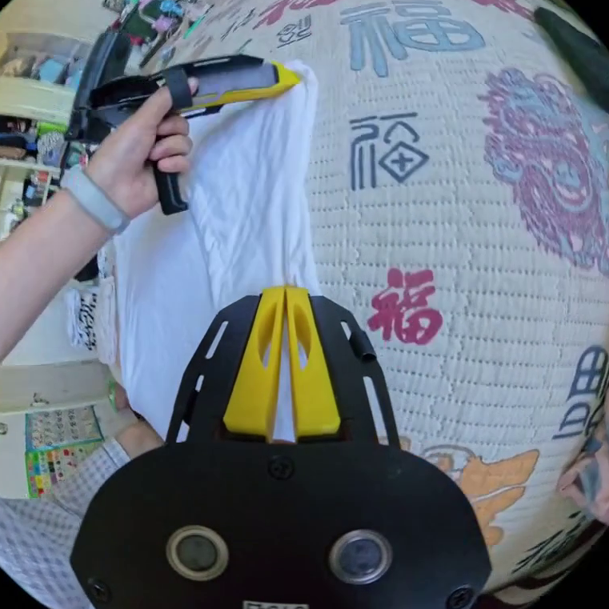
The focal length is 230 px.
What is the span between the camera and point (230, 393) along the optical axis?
0.221 feet

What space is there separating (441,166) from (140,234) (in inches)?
17.02

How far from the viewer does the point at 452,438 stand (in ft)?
0.348

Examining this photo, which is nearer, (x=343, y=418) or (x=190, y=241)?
(x=343, y=418)

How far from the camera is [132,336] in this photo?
0.353 m

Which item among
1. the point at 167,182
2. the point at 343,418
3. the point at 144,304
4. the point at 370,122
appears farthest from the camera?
the point at 144,304

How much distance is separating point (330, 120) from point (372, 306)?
0.467 ft

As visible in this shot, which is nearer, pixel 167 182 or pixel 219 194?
pixel 167 182

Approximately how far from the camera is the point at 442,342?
113 millimetres

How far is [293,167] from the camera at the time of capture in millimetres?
156

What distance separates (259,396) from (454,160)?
0.157m

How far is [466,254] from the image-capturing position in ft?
0.343

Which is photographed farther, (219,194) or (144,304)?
(144,304)

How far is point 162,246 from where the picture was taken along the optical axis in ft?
0.874

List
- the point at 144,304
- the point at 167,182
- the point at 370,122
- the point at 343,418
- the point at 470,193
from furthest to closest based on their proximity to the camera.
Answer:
the point at 144,304 → the point at 167,182 → the point at 370,122 → the point at 470,193 → the point at 343,418

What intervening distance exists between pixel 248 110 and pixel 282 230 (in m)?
0.152

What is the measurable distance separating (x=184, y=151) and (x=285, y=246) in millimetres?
131

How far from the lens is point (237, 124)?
0.186 metres

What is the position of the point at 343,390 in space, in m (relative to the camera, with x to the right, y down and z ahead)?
(0.013, 0.028, 0.070)

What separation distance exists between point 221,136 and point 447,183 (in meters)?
0.232

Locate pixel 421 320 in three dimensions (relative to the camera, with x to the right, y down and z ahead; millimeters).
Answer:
(66, 9, 119)

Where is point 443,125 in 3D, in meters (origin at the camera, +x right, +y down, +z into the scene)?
(0.091, -0.110, 0.099)

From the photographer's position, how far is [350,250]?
0.455 feet
